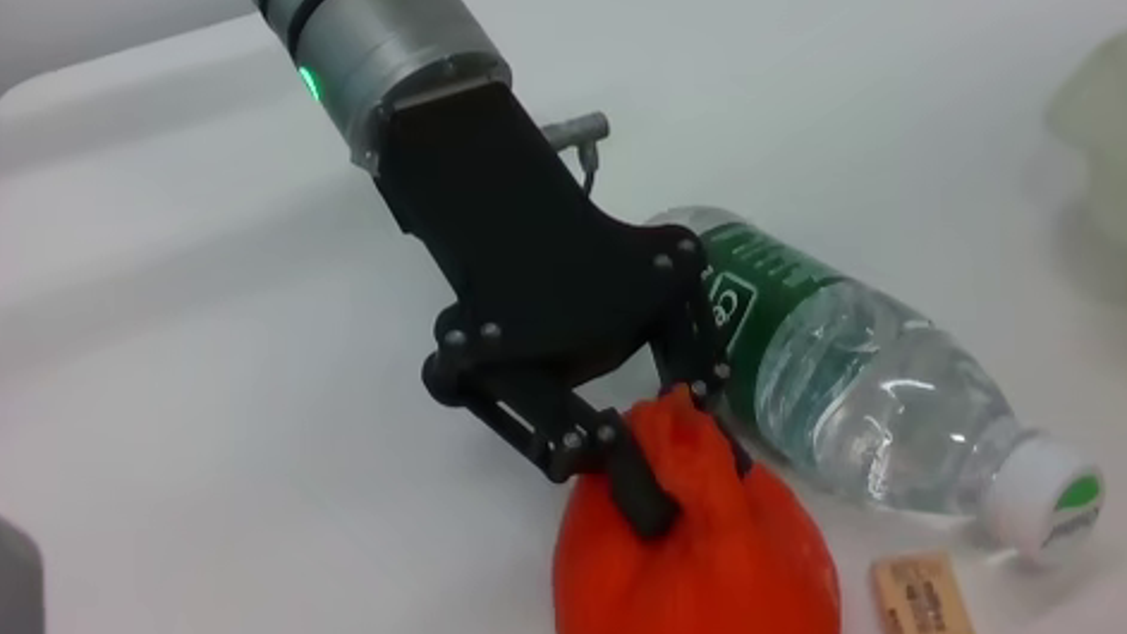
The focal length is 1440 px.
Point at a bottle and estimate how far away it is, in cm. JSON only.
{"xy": [867, 395], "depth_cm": 42.8}
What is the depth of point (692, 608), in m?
0.360
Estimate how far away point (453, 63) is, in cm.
44.4
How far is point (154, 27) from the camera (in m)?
0.903
